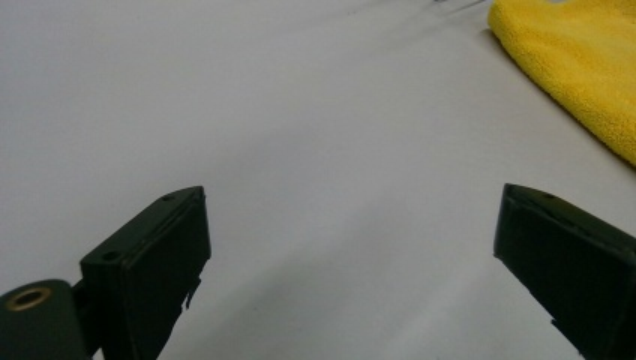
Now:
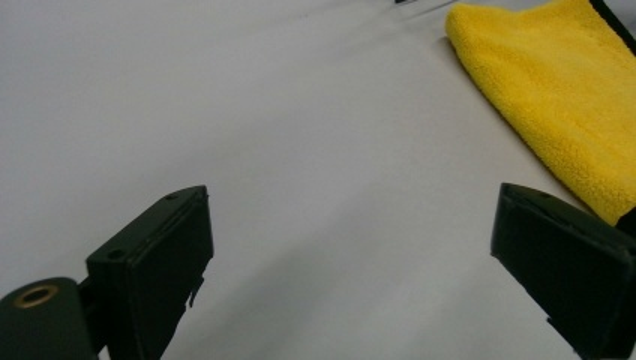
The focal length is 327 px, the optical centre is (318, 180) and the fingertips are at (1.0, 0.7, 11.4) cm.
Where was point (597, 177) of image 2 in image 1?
out of view
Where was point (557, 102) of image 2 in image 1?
[608, 83]
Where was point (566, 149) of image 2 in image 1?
[624, 124]
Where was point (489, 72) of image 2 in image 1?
[537, 57]
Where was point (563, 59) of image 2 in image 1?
[608, 44]
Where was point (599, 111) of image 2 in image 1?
out of view
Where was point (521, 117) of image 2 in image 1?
[573, 97]
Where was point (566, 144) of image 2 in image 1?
[623, 119]
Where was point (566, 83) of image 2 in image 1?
[614, 65]
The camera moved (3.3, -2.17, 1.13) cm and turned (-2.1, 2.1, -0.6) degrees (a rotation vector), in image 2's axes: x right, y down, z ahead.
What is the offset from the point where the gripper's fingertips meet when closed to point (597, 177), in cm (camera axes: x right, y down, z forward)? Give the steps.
Same point in image 1: out of view, so can't triangulate
Depth by eye ≈ 18.3 cm
Right of the camera ≈ 15.8 cm
Down from the camera ≈ -0.2 cm
Offset = (right, down, depth) - fingertips = (15.8, -0.2, 18.3) - (1.0, 0.7, 11.4) = (14.8, -0.9, 6.9) cm
Would the fingertips close on that exact spot? no
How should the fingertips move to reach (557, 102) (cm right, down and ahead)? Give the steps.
Same point in image 1: (608, 83)
Lens distortion: small
Without the rotation = (608, 83) rotated by (2.1, -2.1, 0.6) degrees = (591, 76)
Shift in x = 591 - 557 = 34 px
Pixels from centre = 591 - 318 = 273 px
Depth = (focal length · move right - pixels from centre · move ahead) / shift = (327 · 3.3 - 273 · 1.13) / 34 = (1079.1 - 308.49) / 34 = 770.61 / 34 = 22.7 cm
Right of the camera ≈ 16.8 cm
Down from the camera ≈ -5.5 cm
Offset = (right, down, depth) - fingertips = (16.8, -5.5, 22.7) - (1.0, 0.7, 11.4) = (15.8, -6.2, 11.3) cm
Would the fingertips close on that exact spot? no
